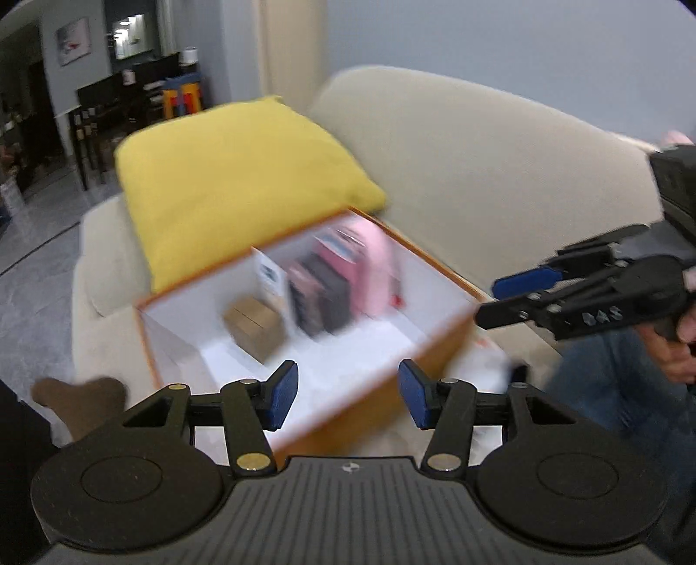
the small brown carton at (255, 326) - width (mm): 72
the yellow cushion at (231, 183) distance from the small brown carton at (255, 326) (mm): 292
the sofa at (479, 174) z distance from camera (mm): 447
